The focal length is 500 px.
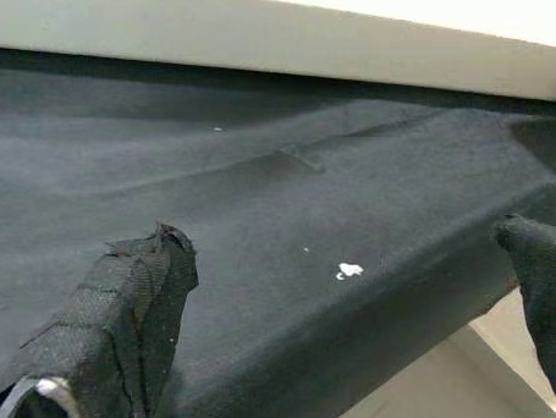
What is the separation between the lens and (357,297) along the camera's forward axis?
16.7cm

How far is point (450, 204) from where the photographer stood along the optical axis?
20.8 centimetres

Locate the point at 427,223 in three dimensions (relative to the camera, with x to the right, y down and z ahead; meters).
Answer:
(0.061, 0.006, 0.197)

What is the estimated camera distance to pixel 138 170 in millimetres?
169

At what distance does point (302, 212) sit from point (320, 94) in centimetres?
7.2

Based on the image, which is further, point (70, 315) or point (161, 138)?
point (161, 138)

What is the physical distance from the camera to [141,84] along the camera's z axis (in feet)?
0.663

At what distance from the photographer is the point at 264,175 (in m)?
0.192

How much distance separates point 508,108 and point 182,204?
19.5 centimetres

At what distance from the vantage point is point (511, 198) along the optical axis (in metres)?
0.222

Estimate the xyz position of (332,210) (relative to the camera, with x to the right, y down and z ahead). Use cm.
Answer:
(2.1, 0.1, 18.8)

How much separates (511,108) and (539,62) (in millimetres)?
27

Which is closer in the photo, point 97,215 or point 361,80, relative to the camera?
point 97,215

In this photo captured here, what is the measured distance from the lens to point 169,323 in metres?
0.092

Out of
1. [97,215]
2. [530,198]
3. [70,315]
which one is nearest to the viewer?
[70,315]

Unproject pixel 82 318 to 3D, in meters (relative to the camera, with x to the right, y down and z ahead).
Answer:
(-0.027, 0.015, 0.071)

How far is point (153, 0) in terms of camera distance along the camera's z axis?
187mm

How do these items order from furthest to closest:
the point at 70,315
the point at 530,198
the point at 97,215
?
the point at 530,198, the point at 97,215, the point at 70,315

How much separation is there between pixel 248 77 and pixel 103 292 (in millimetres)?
167

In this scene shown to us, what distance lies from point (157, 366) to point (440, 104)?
209 mm

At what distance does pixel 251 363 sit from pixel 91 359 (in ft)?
0.270

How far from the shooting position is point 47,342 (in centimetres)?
6.7

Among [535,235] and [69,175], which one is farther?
[69,175]
